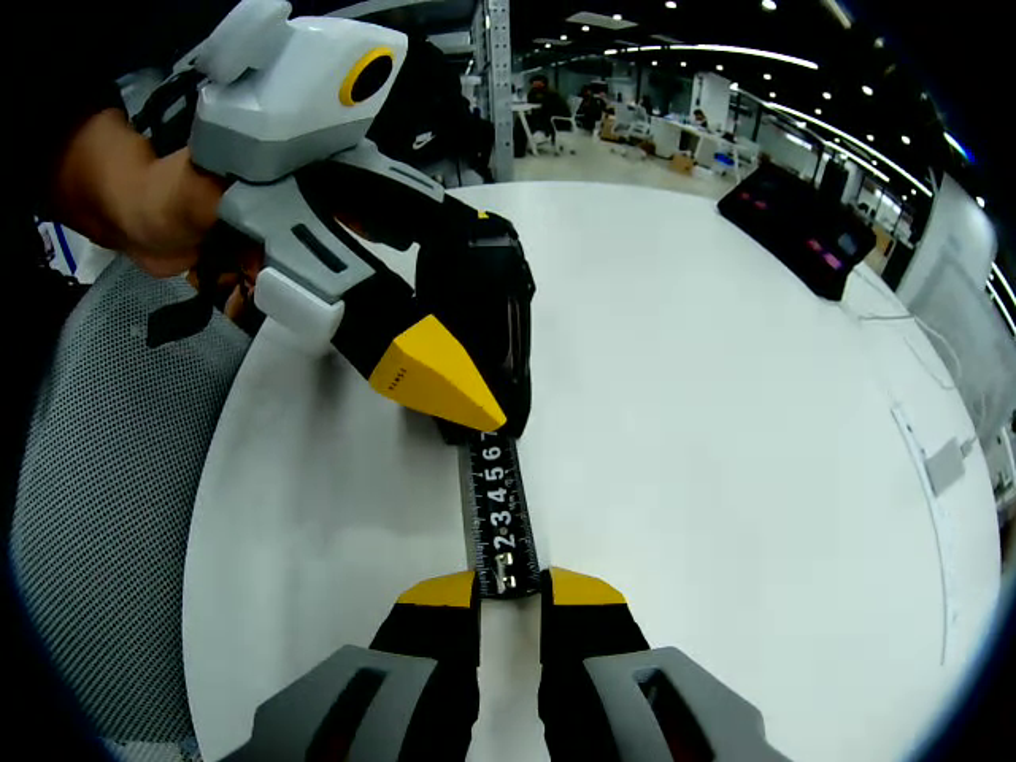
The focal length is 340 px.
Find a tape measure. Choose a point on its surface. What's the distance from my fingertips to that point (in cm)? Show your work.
Where the fingertips would meet: pixel (522, 557), depth ≈ 12.5 cm
Tape measure: pixel (505, 564), depth ≈ 11.0 cm
Ahead = object depth - fingertip depth = 11.0 - 12.5 = -1.5 cm
Right of the fingertips ≈ -0.6 cm
Down from the fingertips ≈ -0.5 cm
Total distance = √(ahead² + right² + down²) = √((-1.5)² + (-0.6)² + (-0.5)²) = 1.7 cm
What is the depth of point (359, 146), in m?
0.122
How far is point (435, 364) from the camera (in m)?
0.109
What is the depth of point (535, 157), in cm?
276.2
